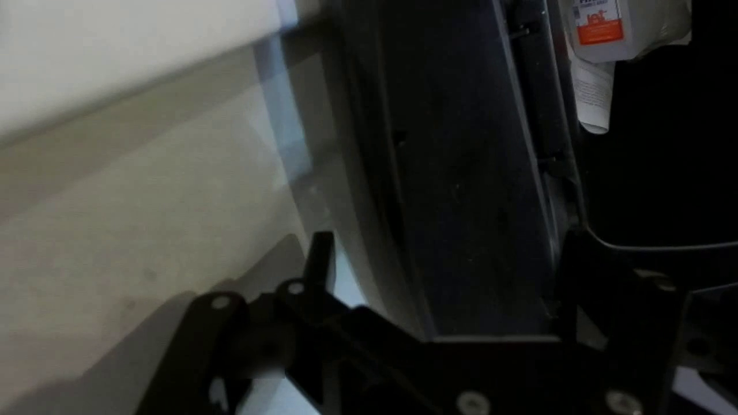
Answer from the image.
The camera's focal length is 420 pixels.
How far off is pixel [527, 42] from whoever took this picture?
About 14.2 inches.
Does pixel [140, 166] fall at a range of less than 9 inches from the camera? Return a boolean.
True
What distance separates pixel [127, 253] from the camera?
About 4.2 inches.
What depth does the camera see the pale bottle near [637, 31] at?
About 20.8 inches.
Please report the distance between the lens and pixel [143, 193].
About 4.4 inches.
